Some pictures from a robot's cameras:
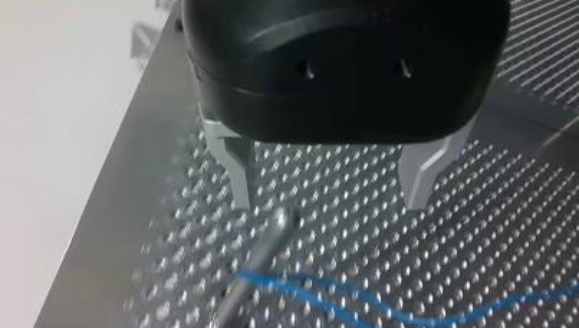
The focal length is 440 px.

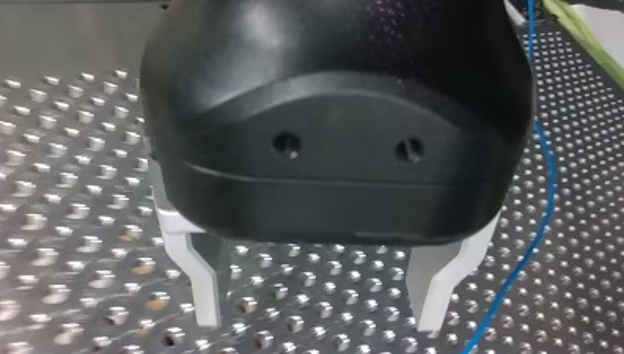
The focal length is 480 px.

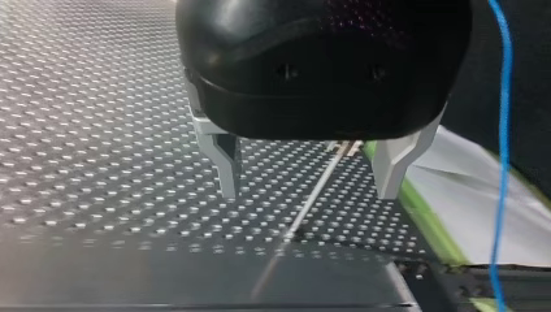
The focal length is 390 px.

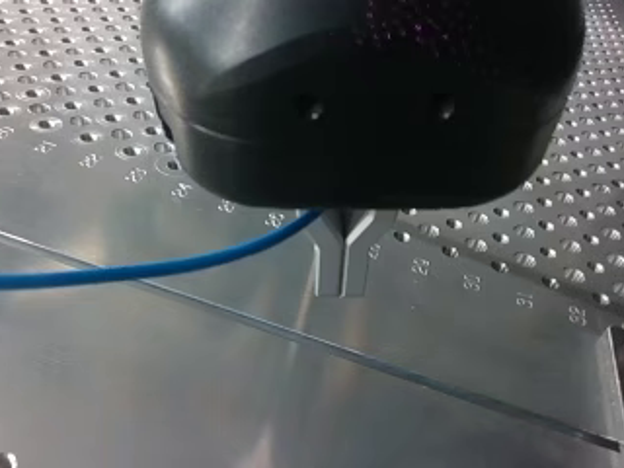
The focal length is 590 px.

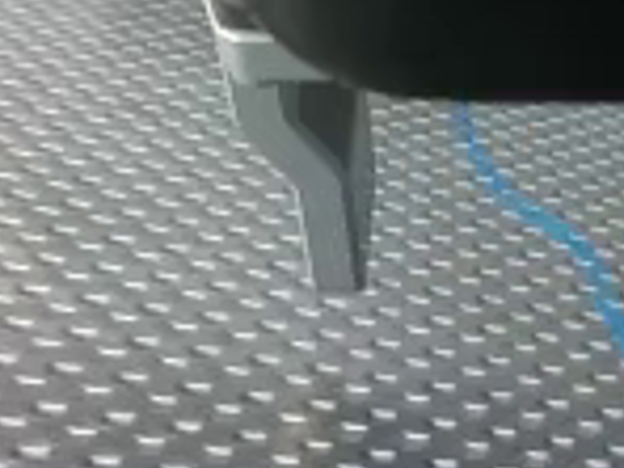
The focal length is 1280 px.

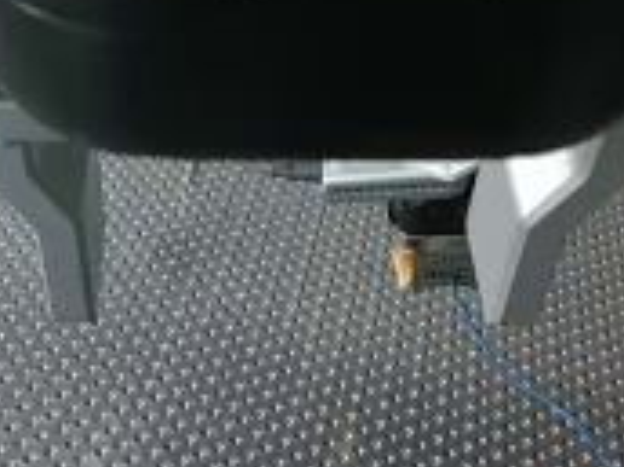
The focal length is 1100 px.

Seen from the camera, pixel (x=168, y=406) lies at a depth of 73.1 centimetres.
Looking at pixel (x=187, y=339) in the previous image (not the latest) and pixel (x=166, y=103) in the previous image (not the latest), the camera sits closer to pixel (x=187, y=339) in the previous image (not the latest).
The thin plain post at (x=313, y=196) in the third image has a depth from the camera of 36.3 centimetres.
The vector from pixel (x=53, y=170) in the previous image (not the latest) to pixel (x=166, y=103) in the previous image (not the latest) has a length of 8.4 centimetres.
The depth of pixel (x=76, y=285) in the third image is 26.2 centimetres.
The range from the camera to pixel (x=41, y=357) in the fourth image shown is 16.5 centimetres.
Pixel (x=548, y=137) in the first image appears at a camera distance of 55.6 centimetres.
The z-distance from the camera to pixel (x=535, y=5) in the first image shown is 76.0 centimetres.
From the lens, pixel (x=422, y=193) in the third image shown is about 58.5 centimetres away.
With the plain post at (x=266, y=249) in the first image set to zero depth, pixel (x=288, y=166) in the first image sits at 19.9 centimetres.
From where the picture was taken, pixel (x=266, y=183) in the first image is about 38.1 centimetres away.
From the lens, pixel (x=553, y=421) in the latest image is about 79.6 centimetres away.
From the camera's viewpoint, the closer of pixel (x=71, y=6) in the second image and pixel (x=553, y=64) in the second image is pixel (x=71, y=6) in the second image.
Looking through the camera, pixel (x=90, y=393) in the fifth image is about 41.5 centimetres away.
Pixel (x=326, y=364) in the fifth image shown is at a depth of 44.1 centimetres.
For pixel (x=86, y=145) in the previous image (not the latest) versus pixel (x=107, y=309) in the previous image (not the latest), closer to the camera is pixel (x=107, y=309) in the previous image (not the latest).
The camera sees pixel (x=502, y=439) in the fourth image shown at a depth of 17.3 centimetres.
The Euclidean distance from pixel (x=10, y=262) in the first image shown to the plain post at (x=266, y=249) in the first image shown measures 20.1 centimetres.
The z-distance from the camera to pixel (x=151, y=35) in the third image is 64.5 centimetres.
